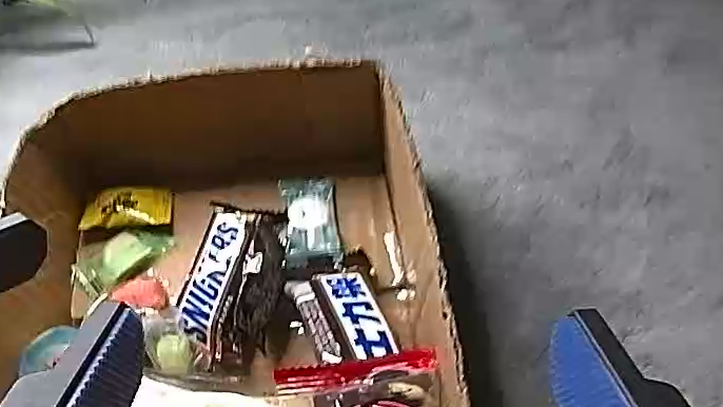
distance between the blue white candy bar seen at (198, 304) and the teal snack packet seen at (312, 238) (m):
0.060
